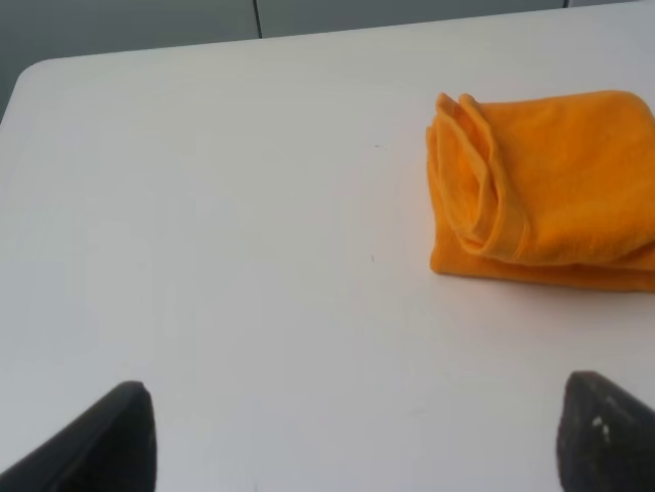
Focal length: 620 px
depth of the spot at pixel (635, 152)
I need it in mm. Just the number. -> 443
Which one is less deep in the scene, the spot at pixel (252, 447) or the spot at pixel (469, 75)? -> spot at pixel (252, 447)
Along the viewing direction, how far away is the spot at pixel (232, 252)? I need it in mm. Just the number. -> 473
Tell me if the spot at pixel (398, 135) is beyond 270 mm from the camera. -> Yes
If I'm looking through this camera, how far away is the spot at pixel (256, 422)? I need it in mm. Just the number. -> 387
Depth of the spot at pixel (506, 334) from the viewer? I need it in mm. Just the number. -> 422
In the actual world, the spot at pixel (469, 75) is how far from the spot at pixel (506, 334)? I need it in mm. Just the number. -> 288
